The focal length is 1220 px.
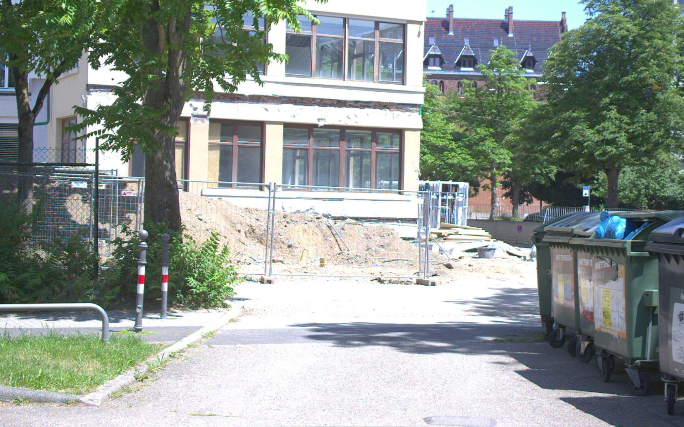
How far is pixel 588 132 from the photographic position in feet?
179

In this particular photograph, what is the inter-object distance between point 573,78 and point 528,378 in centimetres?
4675

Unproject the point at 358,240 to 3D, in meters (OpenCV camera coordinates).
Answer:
(0.55, 0.89, 34.89)

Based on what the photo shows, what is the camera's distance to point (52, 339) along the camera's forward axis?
13.2 meters

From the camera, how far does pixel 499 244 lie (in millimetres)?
48109

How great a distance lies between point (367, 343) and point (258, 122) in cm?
3182

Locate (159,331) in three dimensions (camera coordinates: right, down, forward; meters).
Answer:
(-2.12, 1.42, 14.34)

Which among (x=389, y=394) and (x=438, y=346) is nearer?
(x=389, y=394)

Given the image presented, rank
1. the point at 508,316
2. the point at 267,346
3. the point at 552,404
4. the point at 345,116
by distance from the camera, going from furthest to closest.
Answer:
the point at 345,116 → the point at 508,316 → the point at 267,346 → the point at 552,404

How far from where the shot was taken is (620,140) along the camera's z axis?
190ft

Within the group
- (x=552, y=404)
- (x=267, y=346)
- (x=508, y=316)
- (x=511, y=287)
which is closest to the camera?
(x=552, y=404)

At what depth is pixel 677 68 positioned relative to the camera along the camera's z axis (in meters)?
55.6

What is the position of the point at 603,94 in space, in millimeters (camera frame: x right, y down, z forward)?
(12092, -5253, 55952)

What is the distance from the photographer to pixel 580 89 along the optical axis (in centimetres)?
5597

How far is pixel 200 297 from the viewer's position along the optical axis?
1631 centimetres

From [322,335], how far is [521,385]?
14.7ft

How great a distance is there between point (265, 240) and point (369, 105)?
14.0 meters

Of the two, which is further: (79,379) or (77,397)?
(79,379)

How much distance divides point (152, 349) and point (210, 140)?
32.7 metres

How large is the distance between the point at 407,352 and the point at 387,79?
113ft

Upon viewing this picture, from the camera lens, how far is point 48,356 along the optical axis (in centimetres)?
1110

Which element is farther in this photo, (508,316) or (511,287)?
(511,287)

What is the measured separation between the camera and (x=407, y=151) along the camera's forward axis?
47.7 meters
